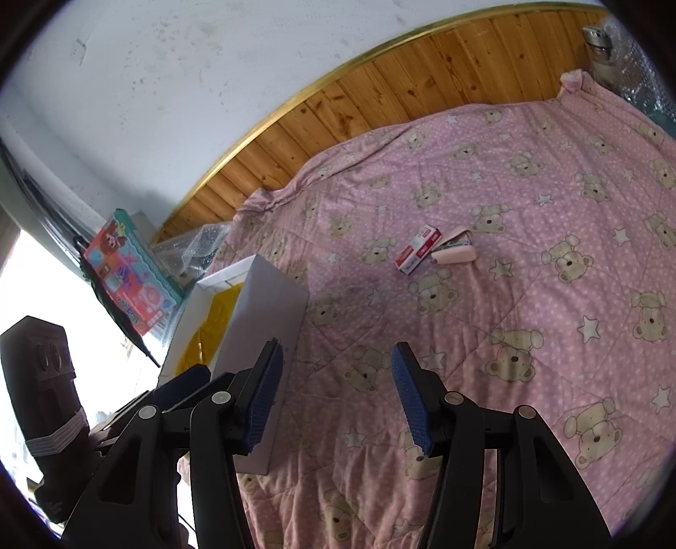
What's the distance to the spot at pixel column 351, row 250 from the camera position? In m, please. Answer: 0.438 m.
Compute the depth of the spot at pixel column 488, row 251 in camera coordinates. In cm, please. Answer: 27.7 cm.
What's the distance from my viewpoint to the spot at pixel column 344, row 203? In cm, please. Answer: 53.3 cm.
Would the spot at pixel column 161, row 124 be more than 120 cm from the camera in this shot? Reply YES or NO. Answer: NO.
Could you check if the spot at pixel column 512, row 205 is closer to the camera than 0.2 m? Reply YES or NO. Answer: NO.
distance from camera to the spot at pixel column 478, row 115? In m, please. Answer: 0.382 m.
